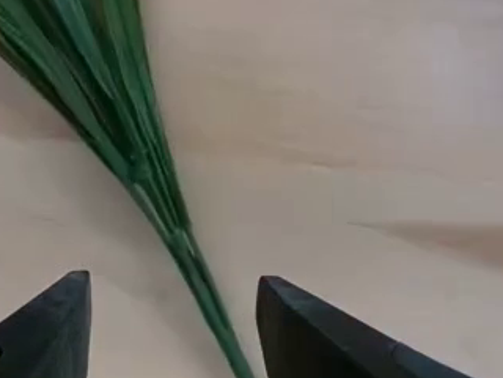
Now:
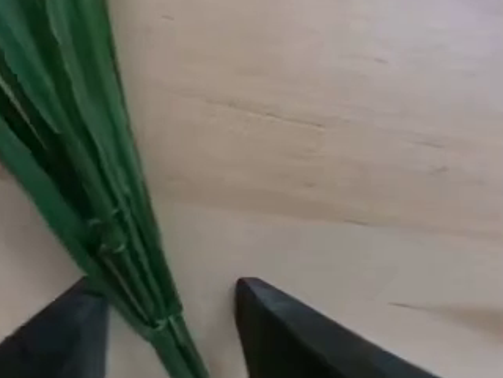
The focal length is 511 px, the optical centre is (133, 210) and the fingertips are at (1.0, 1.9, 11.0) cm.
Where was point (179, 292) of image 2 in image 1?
[190, 212]
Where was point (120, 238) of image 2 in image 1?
[147, 168]
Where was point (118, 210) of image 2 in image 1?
[147, 150]
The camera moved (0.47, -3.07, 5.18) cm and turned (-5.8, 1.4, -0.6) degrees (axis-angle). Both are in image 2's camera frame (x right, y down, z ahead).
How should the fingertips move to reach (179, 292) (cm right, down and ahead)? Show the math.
In image 1: (190, 212)
Lens distortion: small
Corrected for the turn = (190, 212) rotated by (5.8, -1.4, 0.6) degrees = (178, 161)
Parallax in y = 161 - 292 = -131 px
Pixels from centre = 161 - 210 = -49 px
Depth = (focal length * move down - pixels from centre * move ahead) / parallax = (511 * (-3.07) - (-49) * 5.18) / (-131) = (-1568.77 - (-253.82)) / (-131) = -1314.95 / (-131) = 10.0 cm
Right of the camera = (x - centre x) * depth / focal length = (179 - 133) * 10.0 / 511 = 0.9 cm
Down from the camera = (y - centre y) * depth / focal length = (292 - 210) * 10.0 / 511 = 1.6 cm
From the fingertips = (right, down, depth) - fingertips = (0.9, 1.6, 10.0) - (1.0, 1.9, 11.0) = (-0.1, -0.3, -1.0) cm
Between the fingers? yes
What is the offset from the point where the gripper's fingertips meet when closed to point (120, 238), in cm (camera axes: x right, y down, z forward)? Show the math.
In image 1: (147, 168)
Lens distortion: small
Corrected for the turn = (147, 168) rotated by (5.8, -1.4, 0.6) degrees = (135, 115)
Parallax in y = 115 - 238 = -123 px
Pixels from centre = 115 - 210 = -95 px
Depth = (focal length * move down - pixels from centre * move ahead) / parallax = (511 * (-3.07) - (-95) * 5.18) / (-123) = (-1568.77 - (-492.1)) / (-123) = -1076.67 / (-123) = 8.8 cm
Right of the camera = (x - centre x) * depth / focal length = (120 - 133) * 8.8 / 511 = -0.2 cm
Down from the camera = (y - centre y) * depth / focal length = (238 - 210) * 8.8 / 511 = 0.5 cm
From the fingertips = (right, down, depth) - fingertips = (-0.2, 0.5, 8.8) - (1.0, 1.9, 11.0) = (-1.2, -1.4, -2.2) cm
Between the fingers? no
